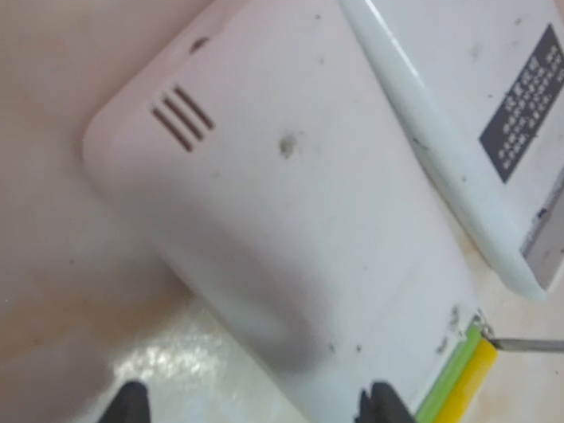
### depth check: the spot at pixel [447, 33] beyond the spot at pixel [17, 95]?
Yes

### Depth of the remote at [278, 193] from the viewer?
Roughly 9.6 cm

### Pick the farther one: the spot at pixel [495, 238] or the spot at pixel [231, 58].
The spot at pixel [495, 238]

### Determine whether the spot at pixel [271, 312] is positioned at a distance of less than 6 cm from the camera.
No

### 20 cm — is the spot at pixel [236, 147] closer than that to the camera?
Yes

### What's the z-distance of the spot at pixel [550, 183] from the camera?
Roughly 15.2 cm

